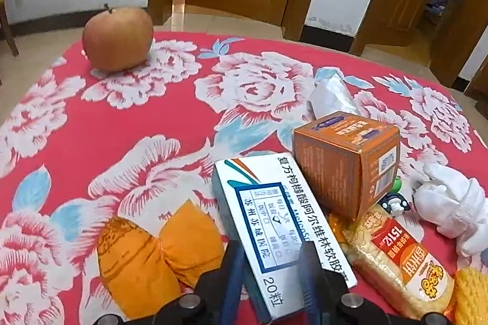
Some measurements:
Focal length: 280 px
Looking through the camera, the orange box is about 5.4 inches away.
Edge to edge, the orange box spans 2.5 inches.
